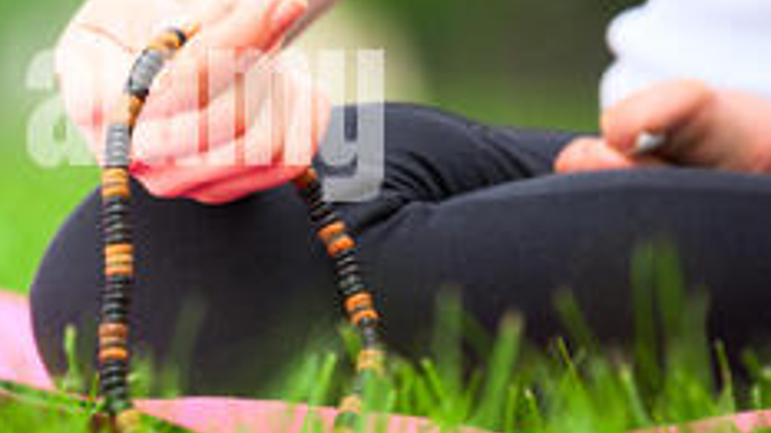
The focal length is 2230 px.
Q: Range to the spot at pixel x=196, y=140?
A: Estimated at 79.2cm.
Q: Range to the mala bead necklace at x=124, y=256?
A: Estimated at 81.0cm.
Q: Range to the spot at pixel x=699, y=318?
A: Estimated at 85.4cm.
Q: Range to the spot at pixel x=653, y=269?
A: Estimated at 85.8cm.
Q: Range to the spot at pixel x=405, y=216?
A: Estimated at 89.8cm.
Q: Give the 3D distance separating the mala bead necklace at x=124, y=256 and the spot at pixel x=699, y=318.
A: ~22.4cm
